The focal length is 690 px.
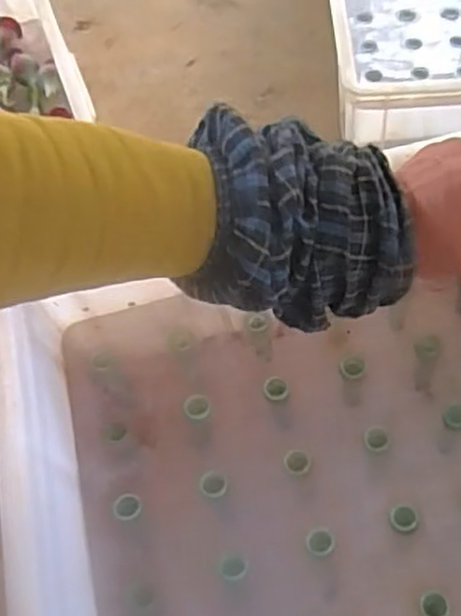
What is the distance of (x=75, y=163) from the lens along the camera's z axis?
12.50 inches

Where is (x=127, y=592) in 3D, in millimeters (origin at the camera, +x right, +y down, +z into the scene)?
(-62, 176, 426)

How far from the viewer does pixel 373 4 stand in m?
0.936

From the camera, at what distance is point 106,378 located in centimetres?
51.0

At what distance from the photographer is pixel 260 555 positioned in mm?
471

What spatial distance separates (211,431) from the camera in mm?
485

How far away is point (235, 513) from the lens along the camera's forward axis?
0.476 meters

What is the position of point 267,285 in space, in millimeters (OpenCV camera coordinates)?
(20, -10, 344)

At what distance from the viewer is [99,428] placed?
19.21 inches

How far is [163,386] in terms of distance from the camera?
1.642ft

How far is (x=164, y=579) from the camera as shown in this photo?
429 mm

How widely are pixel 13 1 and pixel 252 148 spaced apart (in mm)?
724

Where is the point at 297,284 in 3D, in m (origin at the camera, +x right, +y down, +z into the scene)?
(0.038, -0.011, 0.373)
